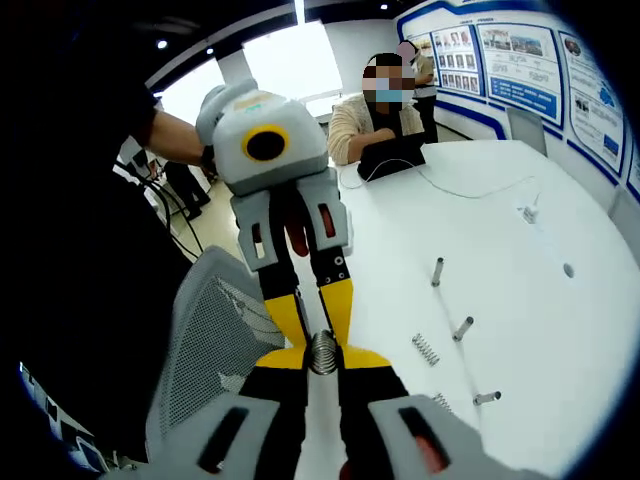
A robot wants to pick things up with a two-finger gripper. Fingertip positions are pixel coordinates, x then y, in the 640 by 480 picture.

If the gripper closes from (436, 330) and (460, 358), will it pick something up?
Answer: No

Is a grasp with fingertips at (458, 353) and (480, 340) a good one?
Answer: No

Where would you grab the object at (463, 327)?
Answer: [[449, 340], [475, 319]]

